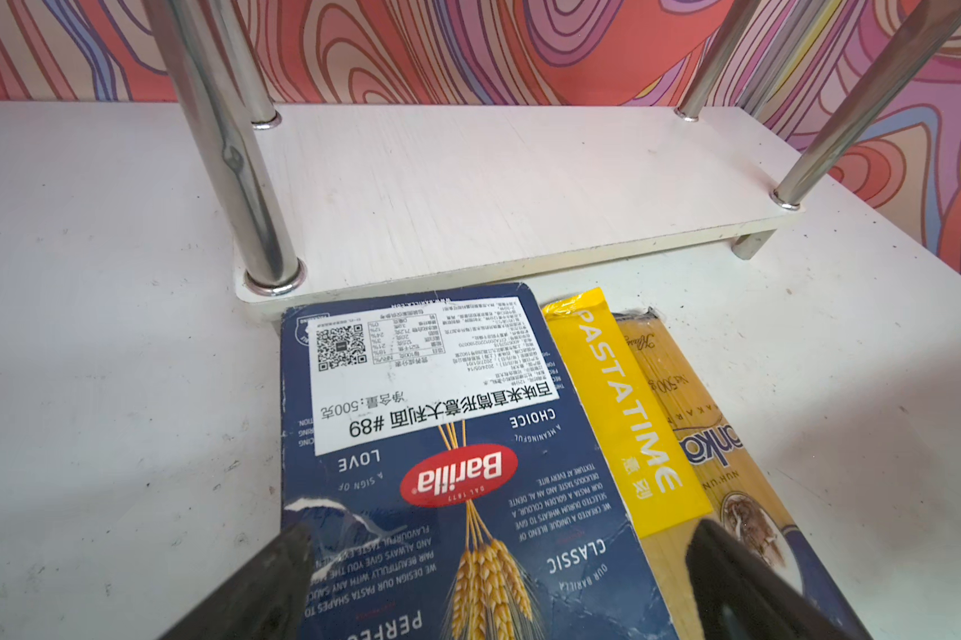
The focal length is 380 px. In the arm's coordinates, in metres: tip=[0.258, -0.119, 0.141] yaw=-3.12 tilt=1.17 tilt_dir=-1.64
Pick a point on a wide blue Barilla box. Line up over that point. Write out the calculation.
Wide blue Barilla box: pixel (481, 497)
Going straight down, the gripper lands at: (465, 584)
Error right in the image ≈ 0.005 m
Error up in the image ≈ 0.029 m
Image right, in the arm's axes = (cos(yaw), sin(yaw)) = (cos(-3.12), sin(-3.12)) = (-1.000, -0.022)
Image up, in the arm's axes = (-sin(yaw), cos(yaw)) = (0.022, -1.000)
Move = error right · image right + error up · image up = 0.005 · (-1.000, -0.022) + 0.029 · (0.022, -1.000) = (-0.004, -0.029) m
New position = tip + move = (0.258, -0.119) + (-0.004, -0.029) = (0.254, -0.148) m
Distance to move = √((-0.004)² + (-0.029)²) = 0.029 m
Lined up to begin with (within 0.02 m)? 0.029 ≥ 0.02, so no
